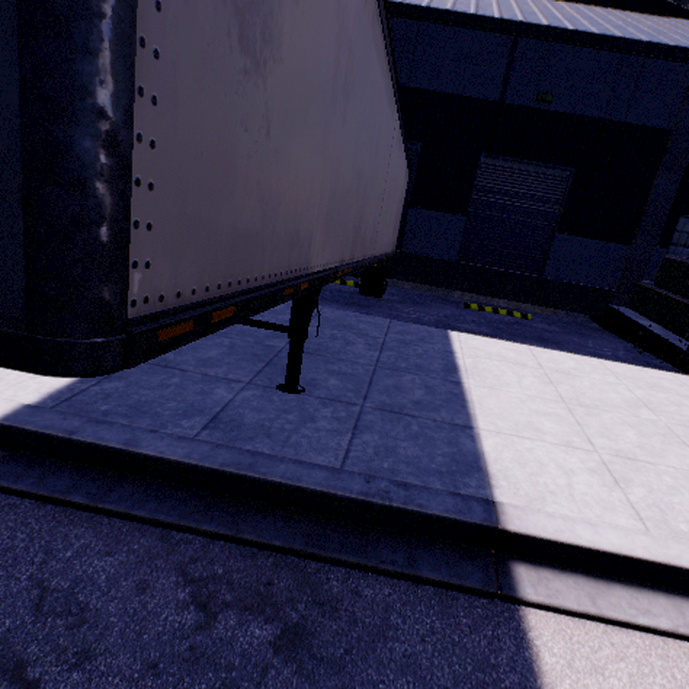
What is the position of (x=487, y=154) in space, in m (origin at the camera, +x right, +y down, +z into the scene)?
(4.66, -6.06, 15.00)

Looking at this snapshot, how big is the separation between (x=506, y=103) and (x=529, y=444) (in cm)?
1345

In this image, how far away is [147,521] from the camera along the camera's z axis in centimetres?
327

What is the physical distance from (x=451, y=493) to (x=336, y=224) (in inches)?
107

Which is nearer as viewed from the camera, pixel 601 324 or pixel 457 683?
pixel 457 683

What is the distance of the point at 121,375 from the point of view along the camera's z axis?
483 cm

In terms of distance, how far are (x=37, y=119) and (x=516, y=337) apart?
11.4 metres

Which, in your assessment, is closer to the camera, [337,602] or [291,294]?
[337,602]

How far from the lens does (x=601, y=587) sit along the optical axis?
3092 mm

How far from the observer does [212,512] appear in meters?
3.38

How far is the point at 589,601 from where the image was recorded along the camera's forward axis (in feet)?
9.74

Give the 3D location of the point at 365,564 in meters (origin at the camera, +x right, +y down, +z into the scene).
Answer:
(0.15, 1.50, 3.08)

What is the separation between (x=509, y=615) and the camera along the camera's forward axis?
287 centimetres

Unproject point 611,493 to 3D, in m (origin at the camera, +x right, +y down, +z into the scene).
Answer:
(2.37, 1.33, 3.91)

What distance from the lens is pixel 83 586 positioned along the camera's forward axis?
276 cm

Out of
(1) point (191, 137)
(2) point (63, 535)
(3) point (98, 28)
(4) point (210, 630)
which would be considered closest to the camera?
(3) point (98, 28)

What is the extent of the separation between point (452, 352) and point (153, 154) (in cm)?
611

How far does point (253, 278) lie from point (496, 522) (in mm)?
2440

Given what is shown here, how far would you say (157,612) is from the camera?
2643 mm

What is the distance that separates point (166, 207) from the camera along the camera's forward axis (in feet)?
5.27

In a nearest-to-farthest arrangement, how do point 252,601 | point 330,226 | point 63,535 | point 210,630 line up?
point 210,630 < point 252,601 < point 63,535 < point 330,226

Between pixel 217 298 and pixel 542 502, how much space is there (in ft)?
10.1

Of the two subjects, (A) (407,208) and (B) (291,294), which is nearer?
(B) (291,294)
